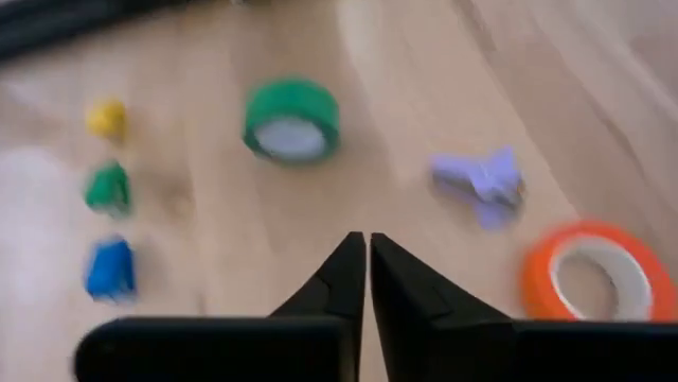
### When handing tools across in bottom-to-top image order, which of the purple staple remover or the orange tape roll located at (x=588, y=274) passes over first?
The orange tape roll.

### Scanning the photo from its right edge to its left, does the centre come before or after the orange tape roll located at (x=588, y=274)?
After.

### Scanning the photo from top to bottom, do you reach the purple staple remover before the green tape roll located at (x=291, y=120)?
No.

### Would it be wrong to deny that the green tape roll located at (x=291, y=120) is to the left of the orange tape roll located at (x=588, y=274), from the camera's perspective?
Yes.

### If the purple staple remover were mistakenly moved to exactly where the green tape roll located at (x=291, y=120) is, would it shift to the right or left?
Left.

